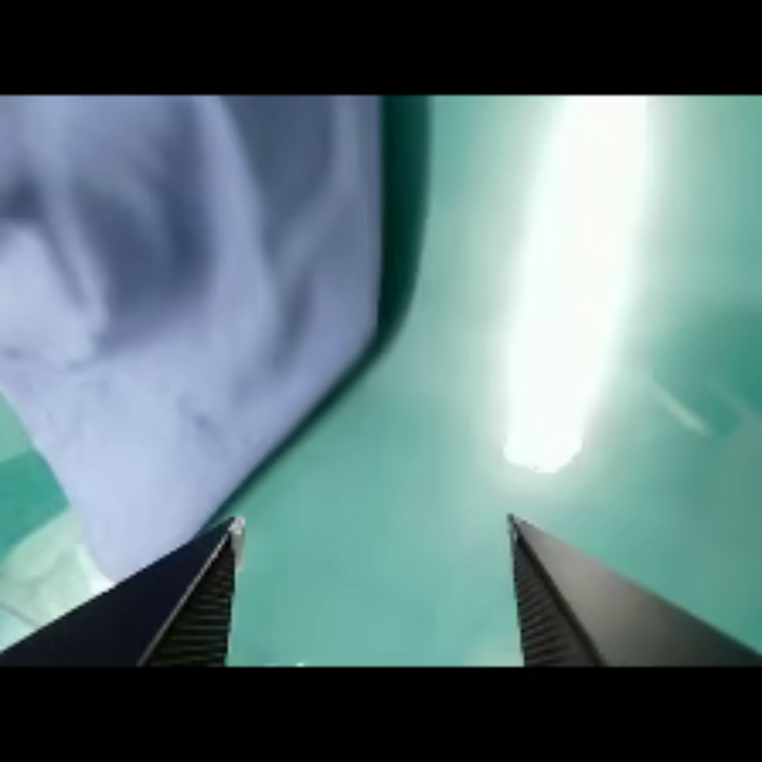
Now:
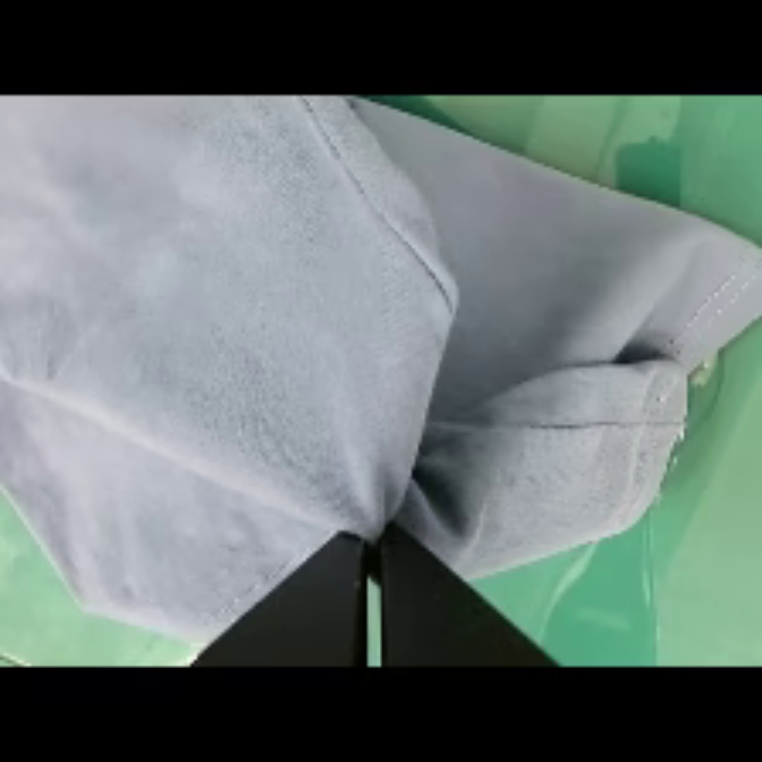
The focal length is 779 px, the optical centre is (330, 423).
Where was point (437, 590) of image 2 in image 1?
on the gripper
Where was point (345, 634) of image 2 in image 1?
on the gripper
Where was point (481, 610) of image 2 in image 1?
on the gripper
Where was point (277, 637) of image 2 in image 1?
on the gripper
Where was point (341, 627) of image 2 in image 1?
on the gripper
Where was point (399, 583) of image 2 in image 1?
on the gripper
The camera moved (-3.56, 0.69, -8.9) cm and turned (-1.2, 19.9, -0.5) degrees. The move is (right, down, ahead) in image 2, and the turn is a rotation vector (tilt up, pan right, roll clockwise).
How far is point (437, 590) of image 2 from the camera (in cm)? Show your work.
Match in image 1: it moves with the camera, so can't triangulate
Depth by eye ≈ 13.0 cm
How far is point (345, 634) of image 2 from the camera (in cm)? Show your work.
Match in image 1: it moves with the camera, so can't triangulate
Depth by eye ≈ 11.3 cm
